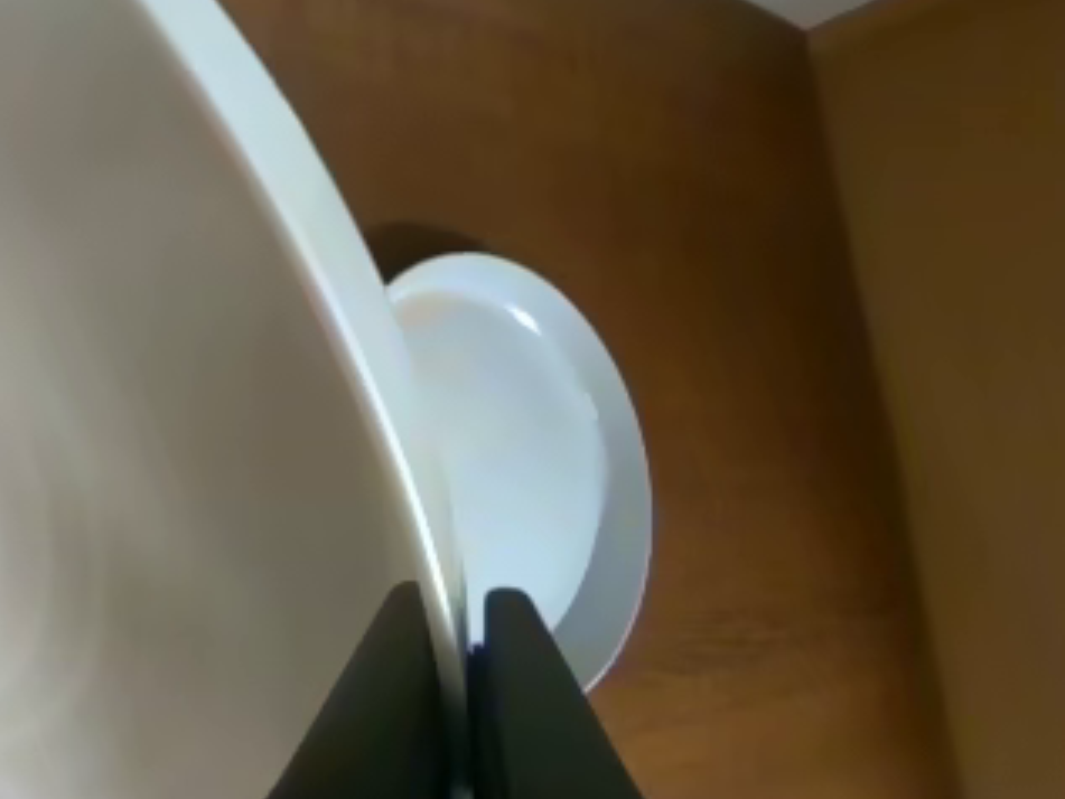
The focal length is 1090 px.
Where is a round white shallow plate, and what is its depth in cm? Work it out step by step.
Position in the image: (525, 407)
Opposite edges: (489, 256), (591, 684)
Apparent size = sqrt((591 - 489)^2 + (684 - 256)^2) = 440 px
Real size ≈ 18.3 cm
Depth = focal length * real size / apparent size = 1090 * 18.3 / 440 = 45.3 cm
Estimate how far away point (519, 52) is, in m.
0.570
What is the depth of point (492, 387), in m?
0.478
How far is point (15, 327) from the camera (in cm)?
12.0
